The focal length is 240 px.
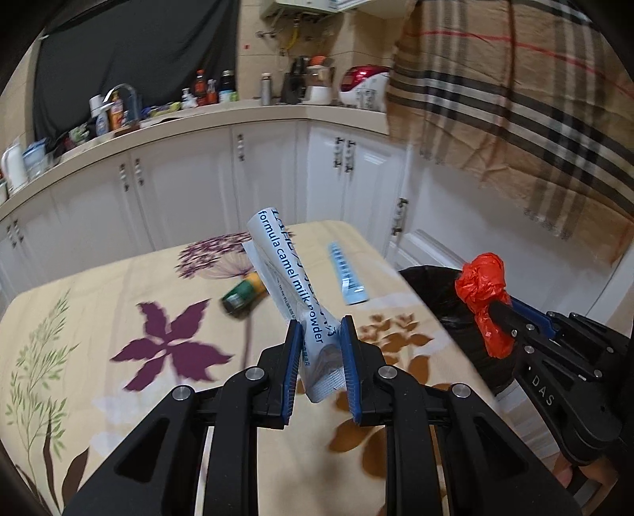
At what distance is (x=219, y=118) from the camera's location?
29.77 inches

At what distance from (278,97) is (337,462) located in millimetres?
1657

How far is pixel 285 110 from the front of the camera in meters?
0.865

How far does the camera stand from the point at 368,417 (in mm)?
61

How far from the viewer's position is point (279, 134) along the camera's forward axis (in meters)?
0.937

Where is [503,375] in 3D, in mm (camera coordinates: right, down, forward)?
(282, 167, 267)

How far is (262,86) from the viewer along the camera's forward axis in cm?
111.6

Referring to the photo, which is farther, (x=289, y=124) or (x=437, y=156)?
(x=289, y=124)

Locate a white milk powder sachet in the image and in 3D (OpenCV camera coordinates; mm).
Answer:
(291, 286), at (-14, 10, 116)

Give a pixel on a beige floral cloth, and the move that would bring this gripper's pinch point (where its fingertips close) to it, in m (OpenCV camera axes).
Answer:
[119,302], offset (-0.256, 0.011, 0.098)

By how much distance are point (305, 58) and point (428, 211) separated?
1.210 meters

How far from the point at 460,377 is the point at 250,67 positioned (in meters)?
1.670

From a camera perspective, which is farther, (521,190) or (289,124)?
(289,124)

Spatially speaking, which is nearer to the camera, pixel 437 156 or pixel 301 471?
pixel 301 471

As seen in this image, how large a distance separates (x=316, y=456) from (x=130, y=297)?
10.83 inches

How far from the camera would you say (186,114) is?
105.1 centimetres

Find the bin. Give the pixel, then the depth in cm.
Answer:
(436, 278), 43.8 cm

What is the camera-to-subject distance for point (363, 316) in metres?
0.240

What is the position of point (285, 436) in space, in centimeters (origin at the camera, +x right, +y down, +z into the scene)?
(-2.6, 12.5, 14.7)

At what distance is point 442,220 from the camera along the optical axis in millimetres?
552
